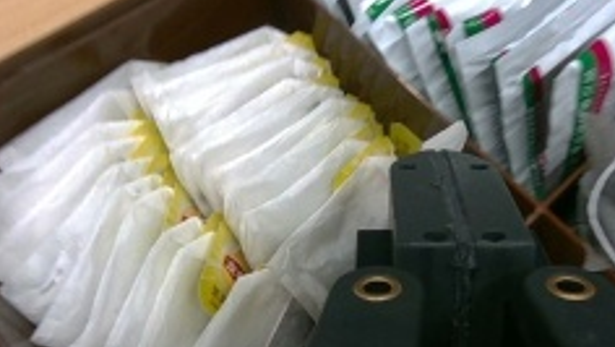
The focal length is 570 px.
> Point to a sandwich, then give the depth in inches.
Not in frame
> i need the depth for point 426,262
3.4 inches
